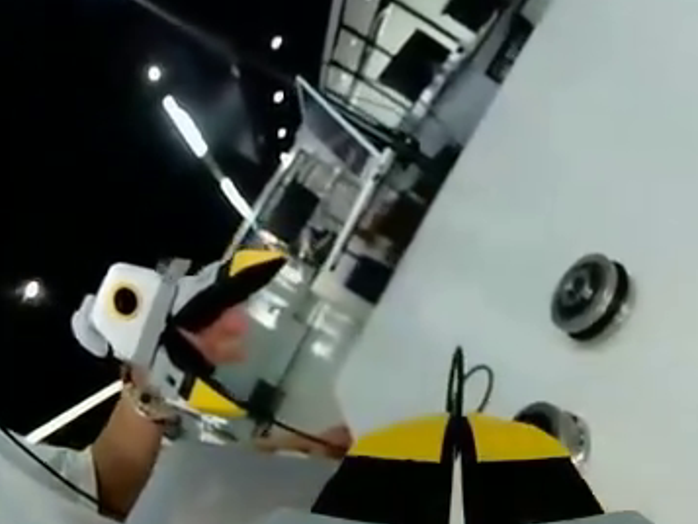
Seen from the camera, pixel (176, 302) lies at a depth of 13.1 inches.
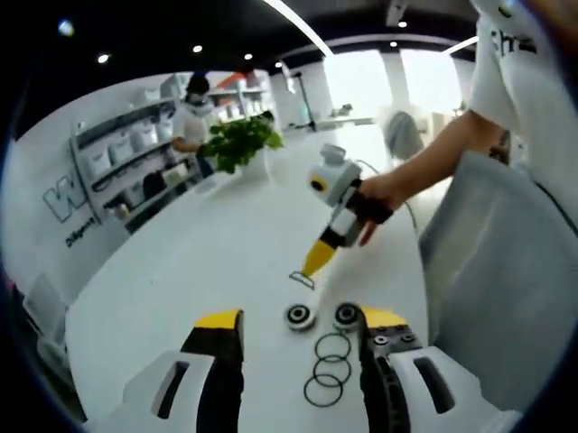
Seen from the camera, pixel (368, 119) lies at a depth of 110.0 inches.
